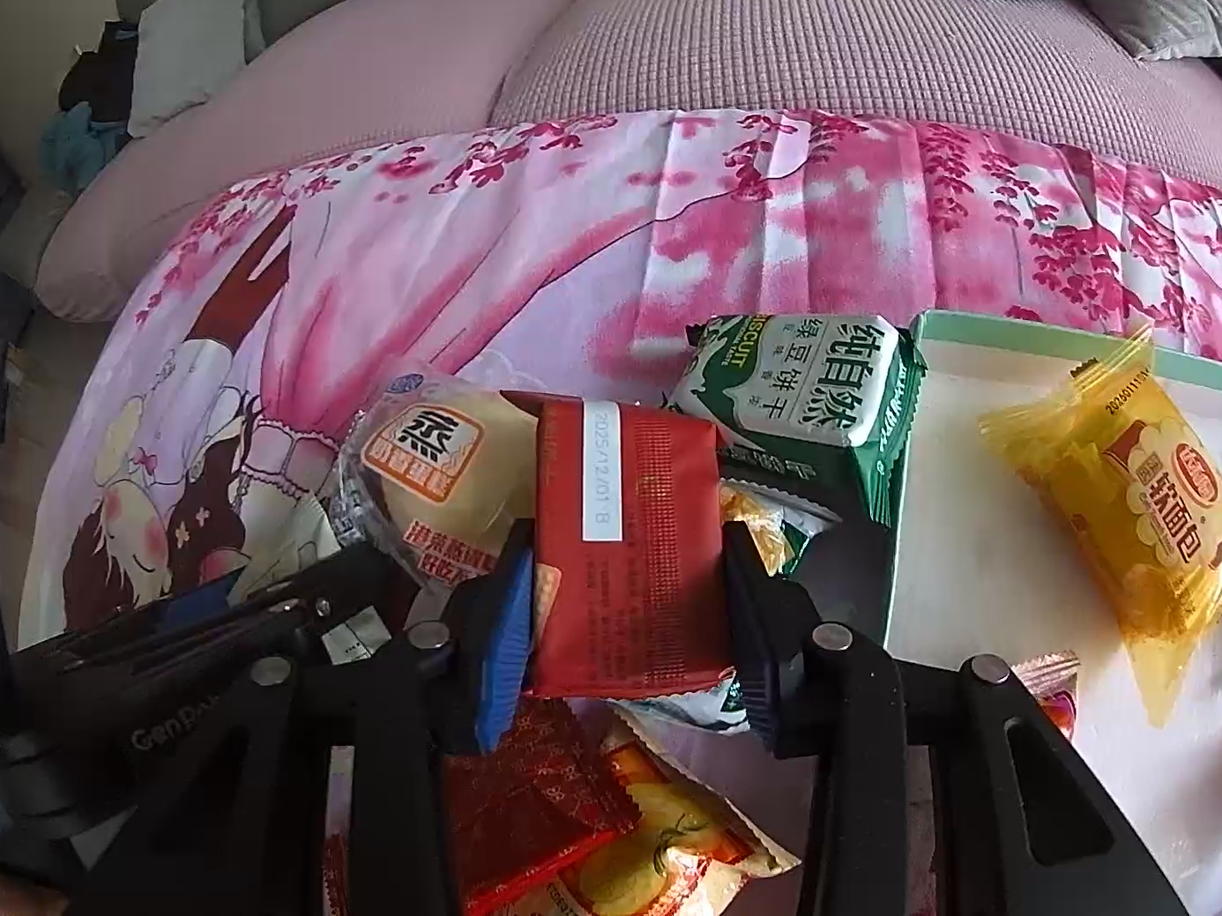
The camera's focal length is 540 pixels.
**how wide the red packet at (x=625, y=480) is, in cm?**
I'd estimate 3.7 centimeters.

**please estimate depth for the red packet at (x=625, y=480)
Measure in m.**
Its depth is about 0.111 meters.

